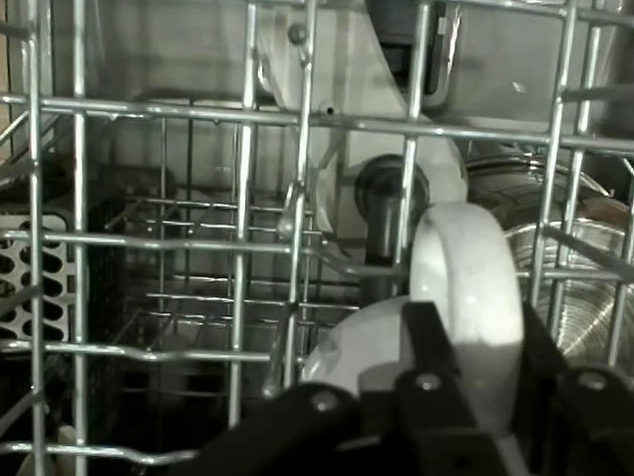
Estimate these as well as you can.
I want to know how far the surface at (x=397, y=38) is from the surface at (x=368, y=97). 14.5 in.
Of the surface at (x=381, y=421) and the surface at (x=384, y=205), which one is farther from the camera? The surface at (x=384, y=205).
Is the surface at (x=368, y=97) set back farther from the camera than the surface at (x=629, y=53)? Nope.
Estimate how far from the lens the surface at (x=411, y=314) is. 6.3 in.
Less than 17 in between the lens and the surface at (x=397, y=38)? Nope.
